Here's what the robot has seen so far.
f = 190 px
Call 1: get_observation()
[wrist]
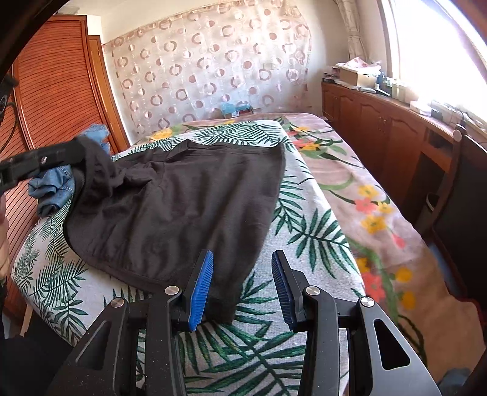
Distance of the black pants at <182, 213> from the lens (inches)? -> 8.2
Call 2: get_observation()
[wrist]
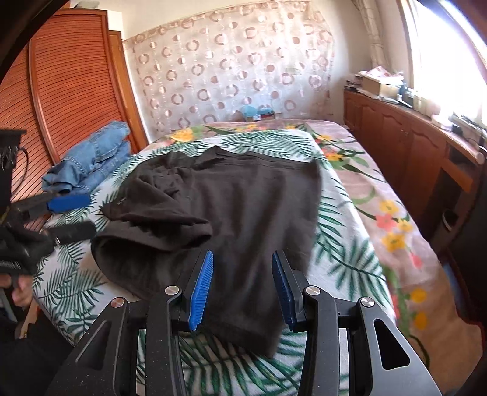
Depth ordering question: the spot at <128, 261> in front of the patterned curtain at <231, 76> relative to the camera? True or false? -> true
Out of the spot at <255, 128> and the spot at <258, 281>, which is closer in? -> spot at <258, 281>
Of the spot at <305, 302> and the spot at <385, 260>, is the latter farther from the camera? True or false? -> true
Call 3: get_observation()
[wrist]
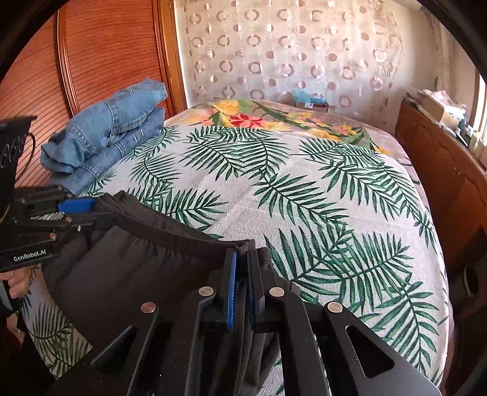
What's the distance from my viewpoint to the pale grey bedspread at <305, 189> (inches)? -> 8.2
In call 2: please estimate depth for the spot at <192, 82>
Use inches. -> 67.1
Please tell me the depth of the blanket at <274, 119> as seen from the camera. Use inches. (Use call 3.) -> 41.8
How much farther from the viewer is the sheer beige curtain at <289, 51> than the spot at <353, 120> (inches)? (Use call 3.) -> 8.8
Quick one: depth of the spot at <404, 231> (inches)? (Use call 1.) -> 17.0
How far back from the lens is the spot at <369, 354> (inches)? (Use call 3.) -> 1.7
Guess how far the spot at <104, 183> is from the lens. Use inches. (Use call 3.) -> 10.3
